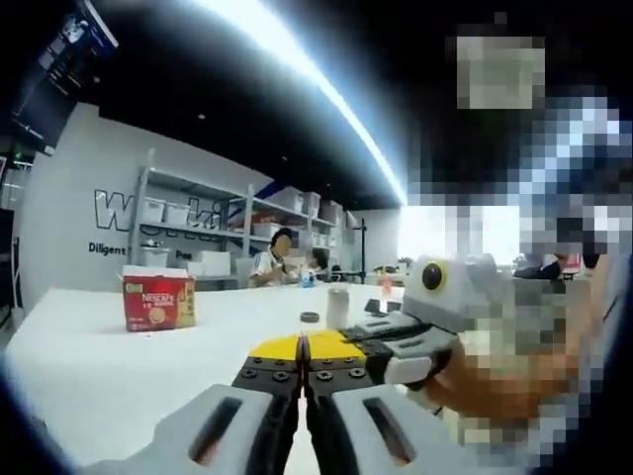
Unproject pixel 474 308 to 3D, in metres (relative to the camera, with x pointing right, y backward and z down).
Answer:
(0.127, -0.116, 0.052)

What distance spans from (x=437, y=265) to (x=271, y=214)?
366.7 cm

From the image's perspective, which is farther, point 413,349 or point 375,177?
point 375,177

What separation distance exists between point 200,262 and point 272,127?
1.93 metres

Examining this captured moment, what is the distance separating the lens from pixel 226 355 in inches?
16.99

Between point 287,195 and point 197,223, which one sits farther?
point 287,195

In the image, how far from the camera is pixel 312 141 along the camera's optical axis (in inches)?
109.09

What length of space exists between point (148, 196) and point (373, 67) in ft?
9.42

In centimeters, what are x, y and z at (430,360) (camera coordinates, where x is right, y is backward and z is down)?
(8.0, -10.3, 7.9)

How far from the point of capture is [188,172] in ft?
8.21

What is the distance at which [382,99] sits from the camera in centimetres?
177.0

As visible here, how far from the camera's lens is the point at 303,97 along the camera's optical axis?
1.89 metres

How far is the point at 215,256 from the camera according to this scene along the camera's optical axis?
95.44 inches

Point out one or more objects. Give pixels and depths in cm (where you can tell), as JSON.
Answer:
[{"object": "yellow coffee pouch", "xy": [302, 346]}, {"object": "pale cup", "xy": [337, 306], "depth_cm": 68.5}, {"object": "small dark ring", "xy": [310, 317]}, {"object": "white table", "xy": [99, 366]}, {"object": "red Nescafe box", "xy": [158, 302], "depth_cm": 48.3}]

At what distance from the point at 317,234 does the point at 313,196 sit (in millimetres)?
787

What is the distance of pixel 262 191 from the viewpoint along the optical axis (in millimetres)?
3777

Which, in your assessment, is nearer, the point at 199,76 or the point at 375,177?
the point at 199,76

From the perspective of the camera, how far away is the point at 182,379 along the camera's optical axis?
0.28 m
